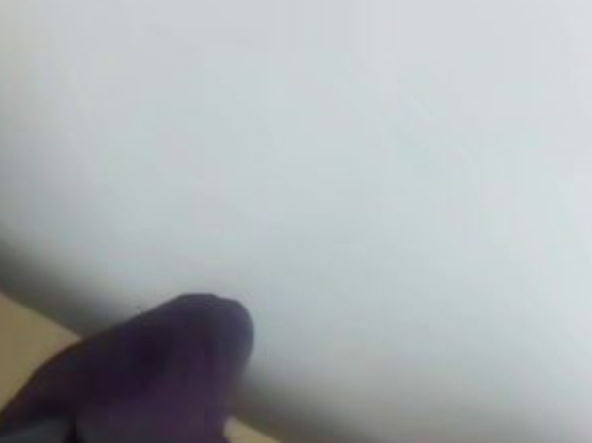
1. the camera and the surface at (430, 5) less than 0.7 metres apart?
yes
2. the camera and the surface at (590, 107) less than 0.2 metres apart?
no
3. the camera and the surface at (237, 223) less than 1 metre apart?
yes
4. the camera and the surface at (201, 121) less than 0.75 metres apart?
yes
5. the camera and the surface at (346, 183) less than 0.2 metres apart?
no
6. the camera and the surface at (9, 309) less than 1 metre apart?
yes
7. i need the depth for the surface at (281, 131)
Use meters.
0.522
8. Could you work out the distance between the surface at (430, 5) and the surface at (281, 131), in meters?
0.152
